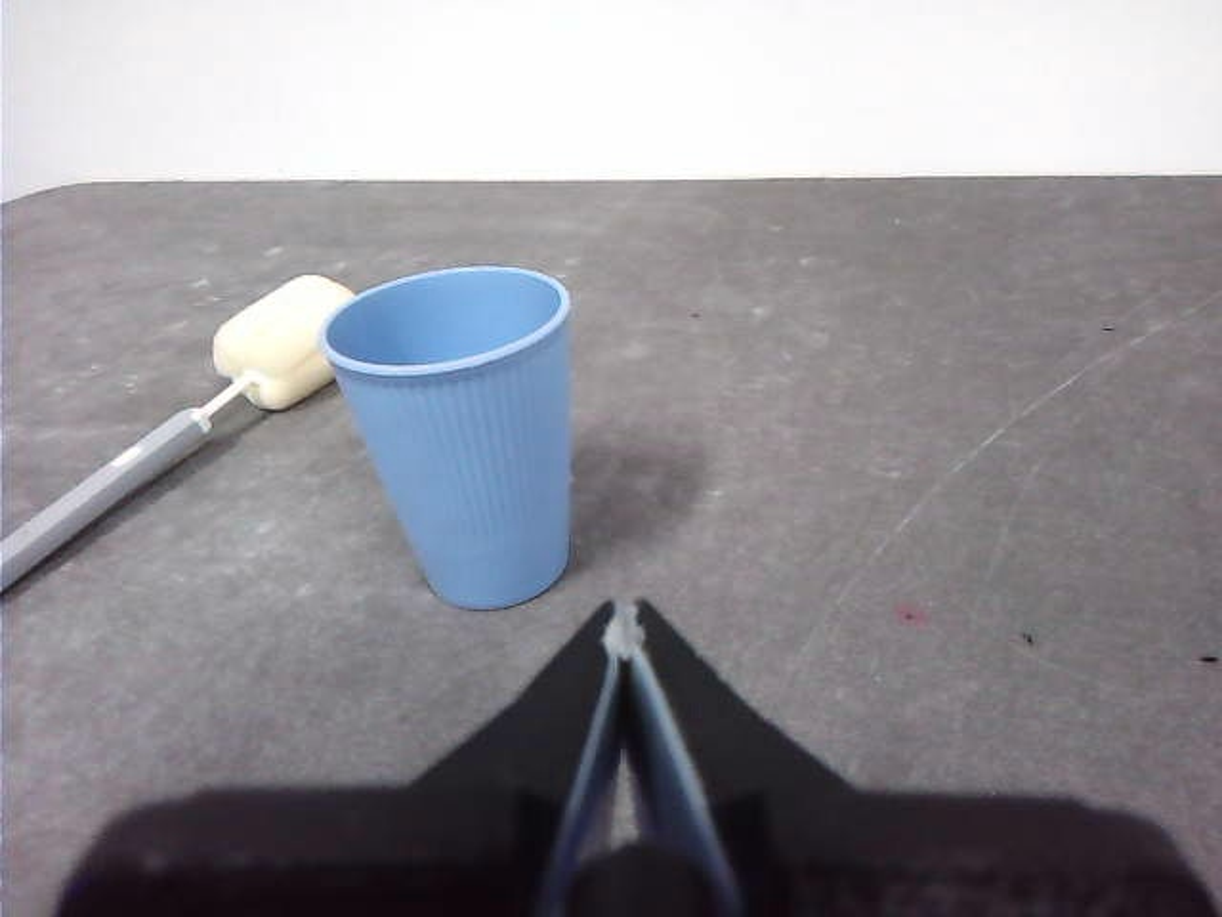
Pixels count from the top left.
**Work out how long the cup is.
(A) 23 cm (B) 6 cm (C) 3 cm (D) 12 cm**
D

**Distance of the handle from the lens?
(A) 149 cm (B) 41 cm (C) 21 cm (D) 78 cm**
B

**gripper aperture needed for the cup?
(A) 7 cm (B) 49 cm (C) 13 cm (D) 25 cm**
A

